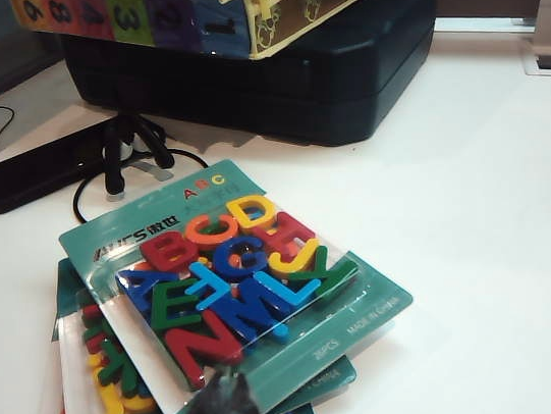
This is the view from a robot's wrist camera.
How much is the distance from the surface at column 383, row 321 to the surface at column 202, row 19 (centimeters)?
26.7

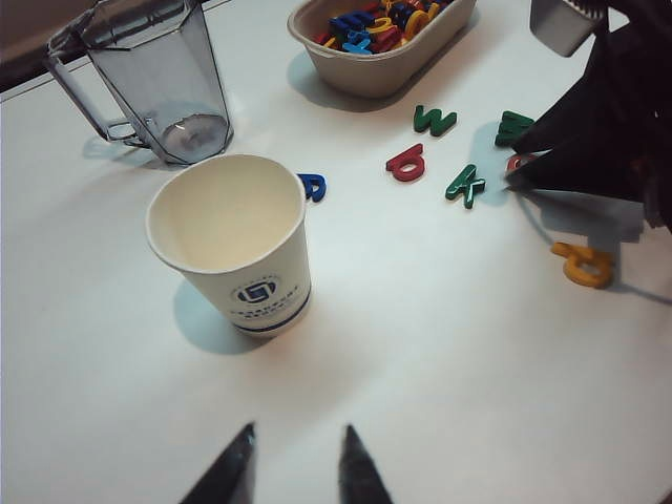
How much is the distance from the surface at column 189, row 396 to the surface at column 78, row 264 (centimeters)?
13.4

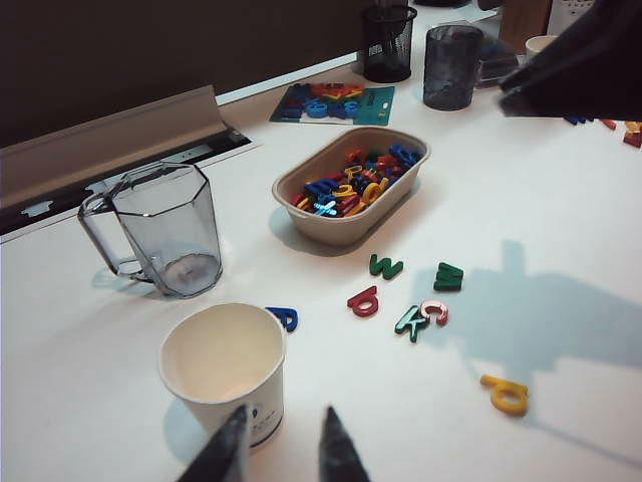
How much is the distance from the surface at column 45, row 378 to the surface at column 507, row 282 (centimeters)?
39.5

